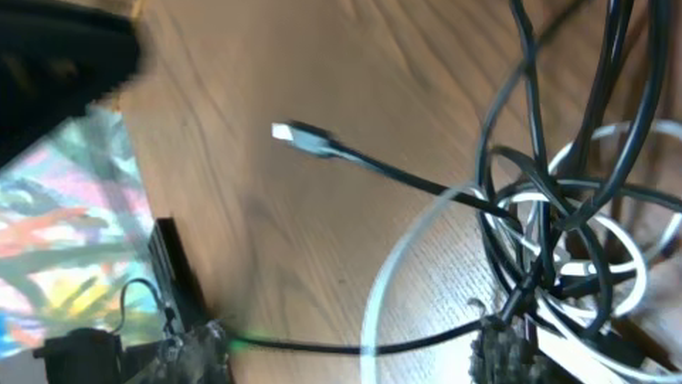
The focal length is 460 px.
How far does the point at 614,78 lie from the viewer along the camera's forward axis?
0.206 m

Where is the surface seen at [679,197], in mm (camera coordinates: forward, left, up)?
(187, -137, -2)

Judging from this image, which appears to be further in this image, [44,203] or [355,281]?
[44,203]

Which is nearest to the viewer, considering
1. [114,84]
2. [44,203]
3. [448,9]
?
[114,84]

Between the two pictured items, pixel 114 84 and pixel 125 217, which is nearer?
pixel 114 84

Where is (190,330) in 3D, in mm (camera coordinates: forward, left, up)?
(523, 173, -159)

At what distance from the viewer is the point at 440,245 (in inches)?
11.01

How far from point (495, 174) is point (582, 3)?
3.61 inches

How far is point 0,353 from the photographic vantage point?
1.238m

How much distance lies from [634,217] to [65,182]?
104.5 centimetres

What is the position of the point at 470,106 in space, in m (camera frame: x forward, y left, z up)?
(0.265, -0.074, 0.049)

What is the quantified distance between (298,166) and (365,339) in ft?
0.507

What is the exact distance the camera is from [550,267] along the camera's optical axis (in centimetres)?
19.7

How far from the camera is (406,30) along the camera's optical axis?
0.304 m

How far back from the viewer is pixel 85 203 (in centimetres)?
102.8

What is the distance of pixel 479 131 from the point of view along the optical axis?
0.852ft

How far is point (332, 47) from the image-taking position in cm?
36.4

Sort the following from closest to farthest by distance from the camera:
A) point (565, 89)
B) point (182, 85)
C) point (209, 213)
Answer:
point (565, 89)
point (209, 213)
point (182, 85)

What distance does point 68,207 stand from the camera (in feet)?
3.329

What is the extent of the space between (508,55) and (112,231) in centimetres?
110.5

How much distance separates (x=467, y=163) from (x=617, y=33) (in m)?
0.096

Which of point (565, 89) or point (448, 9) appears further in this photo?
point (448, 9)

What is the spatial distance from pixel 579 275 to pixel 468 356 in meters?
0.094
